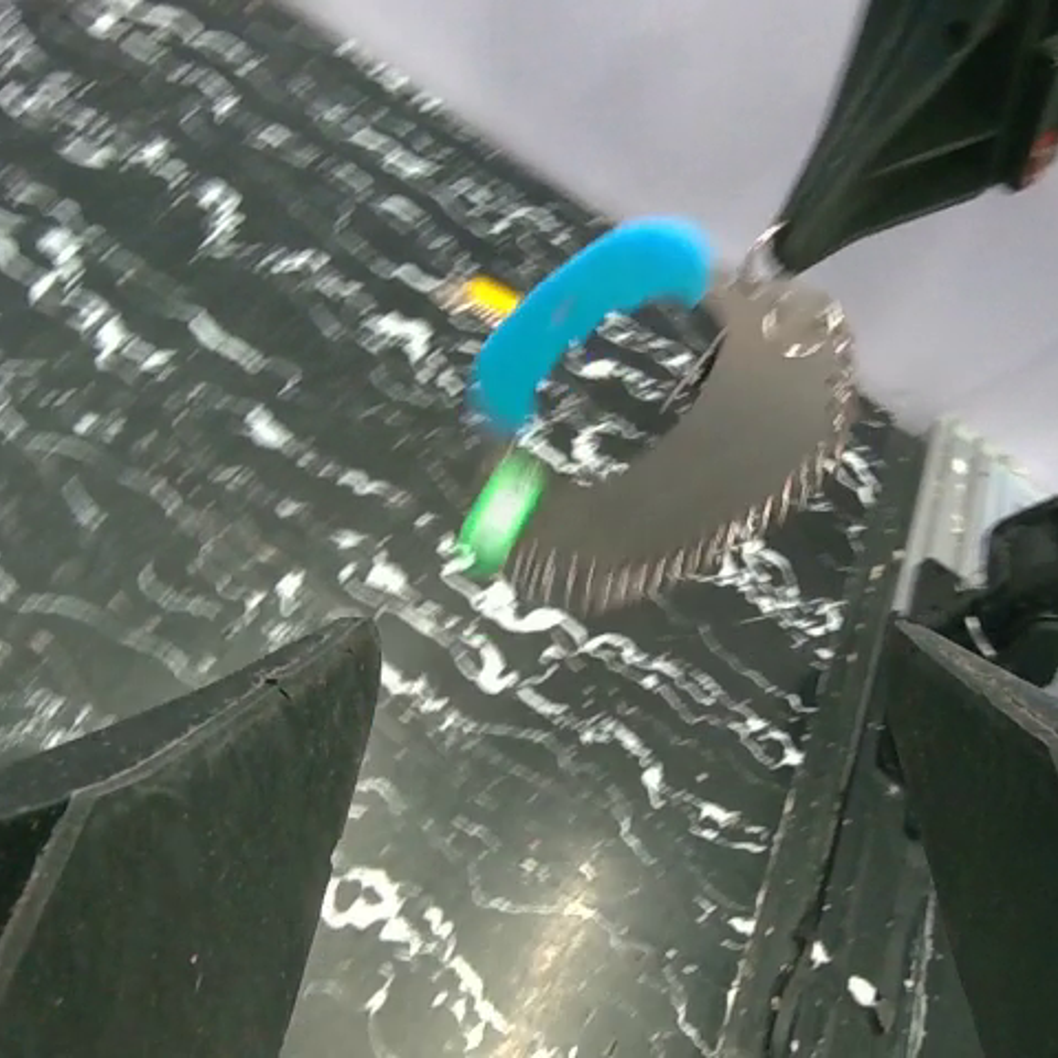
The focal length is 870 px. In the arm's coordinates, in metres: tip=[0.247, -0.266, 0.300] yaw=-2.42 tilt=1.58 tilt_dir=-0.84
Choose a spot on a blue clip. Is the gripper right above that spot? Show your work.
Blue clip: at (649, 258)
Going straight down, the gripper lands at: (347, 995)
Offset right in the image ≈ 0.019 m
Offset up in the image ≈ 0.180 m
Image right, in the arm's axes = (cos(yaw), sin(yaw)) = (cos(-2.42), sin(-2.42)) = (-0.751, -0.661)
Image up, in the arm's axes = (-sin(yaw), cos(yaw)) = (0.661, -0.751)
Move = offset right × image right + offset up × image up = 0.019 × (-0.751, -0.661) + 0.180 × (0.661, -0.751) = (0.105, -0.148) m
New position = tip + move = (0.247, -0.266) + (0.105, -0.148) = (0.352, -0.414) m
Distance to move = √(0.105² + (-0.148)²) = 0.181 m
Lined up (within 0.02 m)? 0.181 ≥ 0.02, so no
